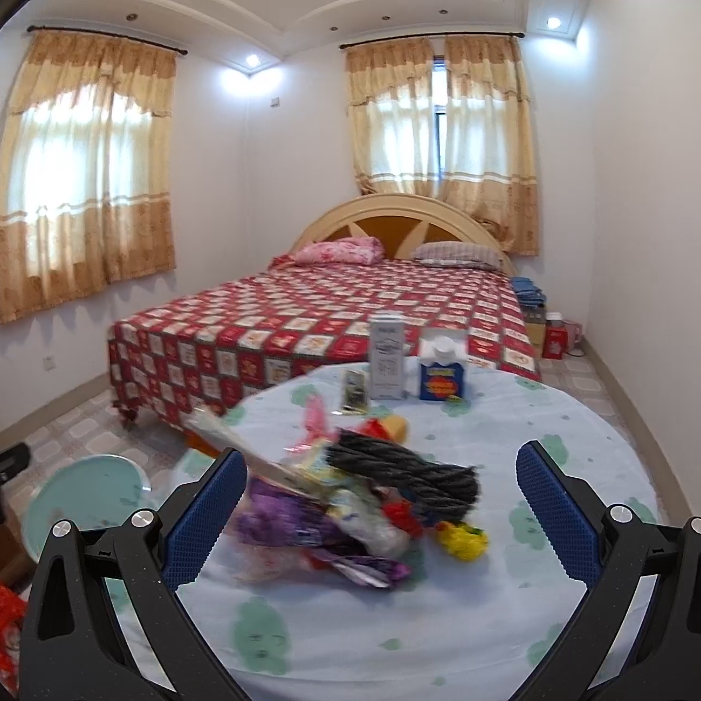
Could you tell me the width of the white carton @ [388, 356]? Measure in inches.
About 2.2 in.
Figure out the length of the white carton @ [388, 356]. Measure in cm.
About 13.9 cm.
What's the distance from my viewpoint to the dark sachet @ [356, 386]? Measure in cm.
About 54.9 cm.
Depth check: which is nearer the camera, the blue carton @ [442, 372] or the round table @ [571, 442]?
The round table.
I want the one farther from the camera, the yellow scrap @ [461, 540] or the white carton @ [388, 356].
The white carton.
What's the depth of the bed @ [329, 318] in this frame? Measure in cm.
About 95.0 cm.
